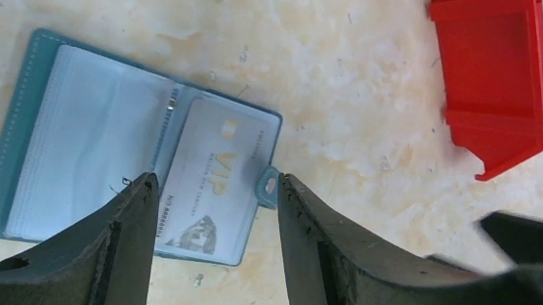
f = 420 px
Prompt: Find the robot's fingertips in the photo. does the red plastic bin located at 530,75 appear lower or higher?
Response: higher

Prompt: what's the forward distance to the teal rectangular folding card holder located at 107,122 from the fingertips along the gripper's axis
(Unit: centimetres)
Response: 6.2 centimetres

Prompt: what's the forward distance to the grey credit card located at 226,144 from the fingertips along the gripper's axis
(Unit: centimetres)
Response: 7.6 centimetres

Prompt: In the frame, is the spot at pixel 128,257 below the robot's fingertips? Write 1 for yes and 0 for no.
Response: 1

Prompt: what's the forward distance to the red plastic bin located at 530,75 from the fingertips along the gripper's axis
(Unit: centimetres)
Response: 13.1 centimetres

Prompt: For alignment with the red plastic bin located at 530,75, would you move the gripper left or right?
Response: right

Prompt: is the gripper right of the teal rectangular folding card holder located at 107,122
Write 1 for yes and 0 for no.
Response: 1

